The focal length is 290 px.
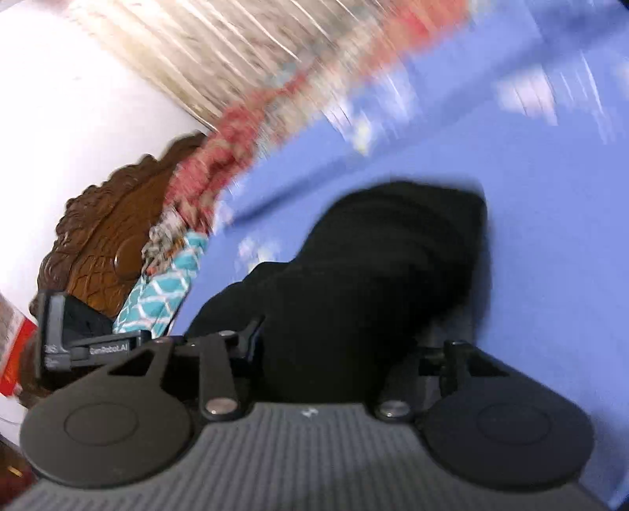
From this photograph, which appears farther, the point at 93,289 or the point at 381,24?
the point at 93,289

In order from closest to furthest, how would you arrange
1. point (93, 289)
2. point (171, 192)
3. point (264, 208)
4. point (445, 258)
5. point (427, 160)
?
point (445, 258), point (427, 160), point (264, 208), point (93, 289), point (171, 192)

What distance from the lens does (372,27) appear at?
1.514 feet

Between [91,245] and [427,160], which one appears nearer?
[427,160]

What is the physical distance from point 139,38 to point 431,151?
1.61m

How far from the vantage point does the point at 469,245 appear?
13.7 centimetres

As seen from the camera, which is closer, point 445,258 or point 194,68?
point 445,258

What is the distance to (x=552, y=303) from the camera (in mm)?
109

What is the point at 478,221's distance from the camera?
0.15 meters

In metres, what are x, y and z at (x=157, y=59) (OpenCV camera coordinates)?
(-0.816, -1.056, 1.153)

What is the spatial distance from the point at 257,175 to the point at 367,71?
1.205 ft

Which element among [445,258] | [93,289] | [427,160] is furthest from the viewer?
[93,289]

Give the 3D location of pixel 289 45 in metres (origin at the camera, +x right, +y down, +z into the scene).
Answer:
(-0.089, -0.913, 1.036)

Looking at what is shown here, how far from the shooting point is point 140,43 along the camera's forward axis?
1036mm

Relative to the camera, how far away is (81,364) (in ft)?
0.43

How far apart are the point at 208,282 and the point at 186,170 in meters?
0.62

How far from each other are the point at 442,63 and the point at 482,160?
20.8 cm

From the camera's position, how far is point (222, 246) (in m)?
0.73

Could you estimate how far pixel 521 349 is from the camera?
0.11 meters

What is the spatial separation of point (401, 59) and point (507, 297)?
392 mm

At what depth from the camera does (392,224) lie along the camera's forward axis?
144 mm

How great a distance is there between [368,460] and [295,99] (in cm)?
70.1

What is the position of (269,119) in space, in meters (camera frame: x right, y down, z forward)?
(-0.107, -0.367, 0.727)
